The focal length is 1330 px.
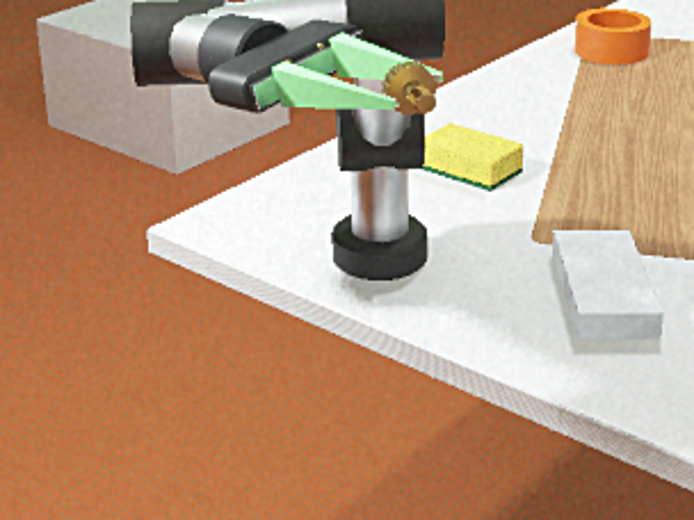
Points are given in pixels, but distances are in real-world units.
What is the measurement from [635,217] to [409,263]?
0.926 feet

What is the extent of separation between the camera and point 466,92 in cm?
178.0

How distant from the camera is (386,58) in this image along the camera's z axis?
1.01 m

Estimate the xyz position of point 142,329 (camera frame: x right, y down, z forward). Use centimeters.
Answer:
(-39.4, 13.4, 257.3)

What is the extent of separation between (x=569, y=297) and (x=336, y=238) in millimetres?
241

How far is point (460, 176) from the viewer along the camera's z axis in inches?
60.36

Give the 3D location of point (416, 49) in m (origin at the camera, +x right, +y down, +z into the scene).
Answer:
(0.059, -0.178, 1.115)

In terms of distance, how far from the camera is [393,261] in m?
1.32

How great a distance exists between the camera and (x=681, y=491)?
6.993 feet

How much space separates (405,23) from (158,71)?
0.22 metres

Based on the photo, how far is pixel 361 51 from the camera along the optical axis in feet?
3.39

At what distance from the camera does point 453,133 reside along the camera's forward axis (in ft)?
5.14

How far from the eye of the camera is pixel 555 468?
218.5cm
